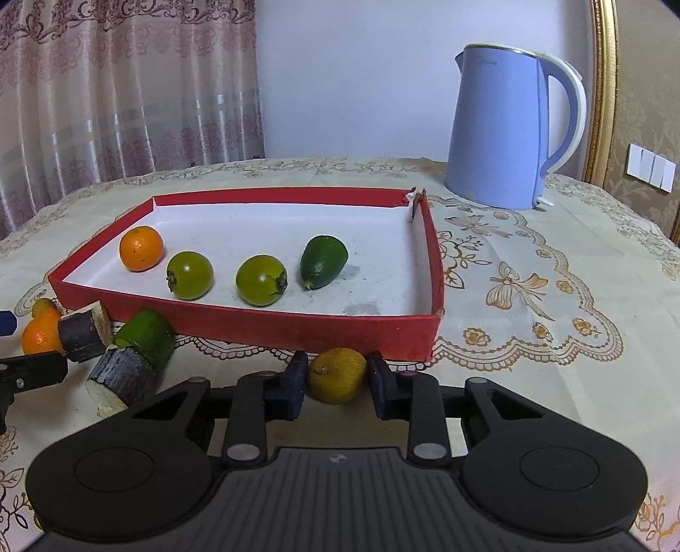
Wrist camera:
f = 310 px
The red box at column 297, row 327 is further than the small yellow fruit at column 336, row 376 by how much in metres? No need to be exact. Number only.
0.04
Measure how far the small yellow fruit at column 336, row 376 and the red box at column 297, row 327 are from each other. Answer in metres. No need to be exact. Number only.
0.05
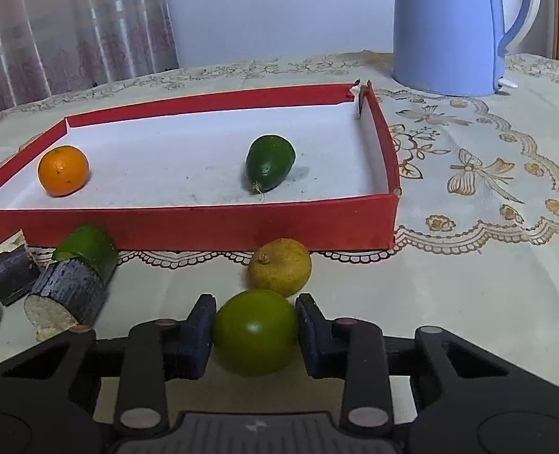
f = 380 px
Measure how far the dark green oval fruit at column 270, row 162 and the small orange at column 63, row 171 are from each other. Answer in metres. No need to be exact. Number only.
0.16
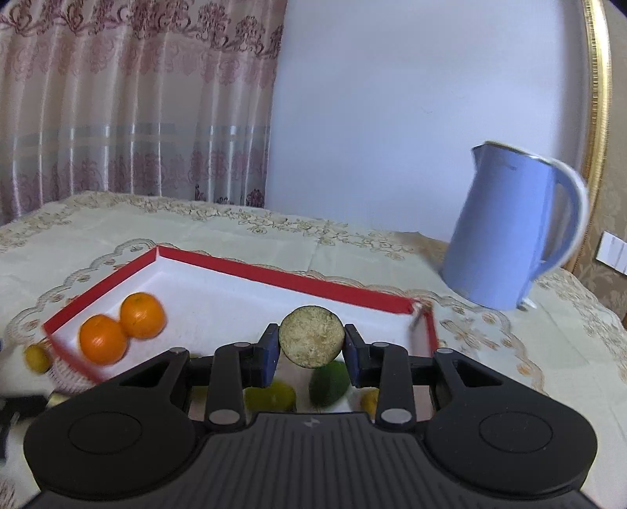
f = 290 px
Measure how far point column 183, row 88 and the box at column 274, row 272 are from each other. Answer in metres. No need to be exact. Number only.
0.89
